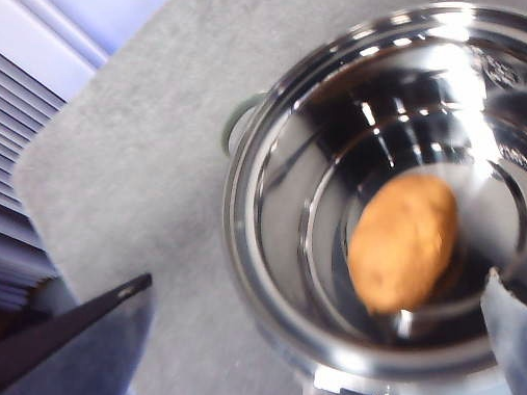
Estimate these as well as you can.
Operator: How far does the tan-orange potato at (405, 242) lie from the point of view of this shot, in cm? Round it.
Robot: Estimated at 28 cm.
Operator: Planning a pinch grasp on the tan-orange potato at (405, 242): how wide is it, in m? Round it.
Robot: Just about 0.07 m.
